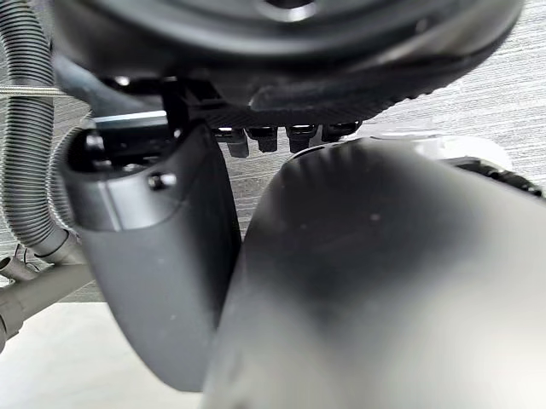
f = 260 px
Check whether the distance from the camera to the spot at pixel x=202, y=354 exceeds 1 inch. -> Yes
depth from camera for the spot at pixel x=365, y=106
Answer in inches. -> The spot at pixel x=365, y=106 sits about 2.6 inches away.
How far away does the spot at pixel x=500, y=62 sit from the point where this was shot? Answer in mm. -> The depth is 550 millimeters.
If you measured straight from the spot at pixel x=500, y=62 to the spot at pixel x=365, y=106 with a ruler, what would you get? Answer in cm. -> The distance is about 72.4 centimeters.
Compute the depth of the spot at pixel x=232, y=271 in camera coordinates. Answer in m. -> Around 0.071 meters.
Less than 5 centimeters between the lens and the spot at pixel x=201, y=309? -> No
